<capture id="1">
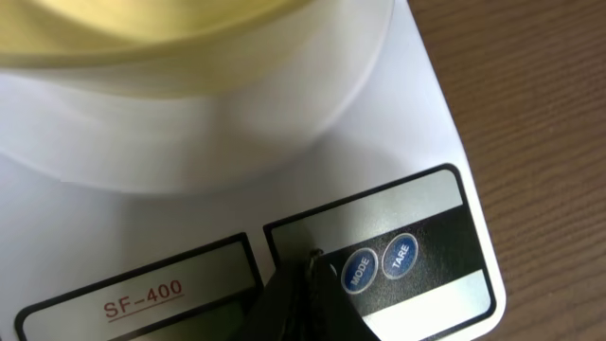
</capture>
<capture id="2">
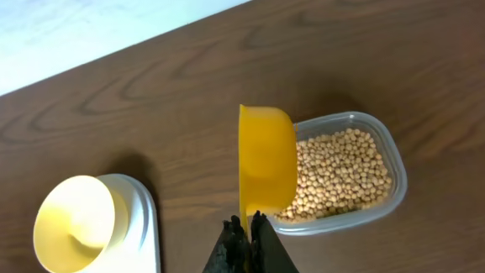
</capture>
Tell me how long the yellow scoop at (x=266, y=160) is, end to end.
around 4.7 centimetres
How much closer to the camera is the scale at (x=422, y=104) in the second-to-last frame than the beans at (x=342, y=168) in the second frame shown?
20.0 centimetres
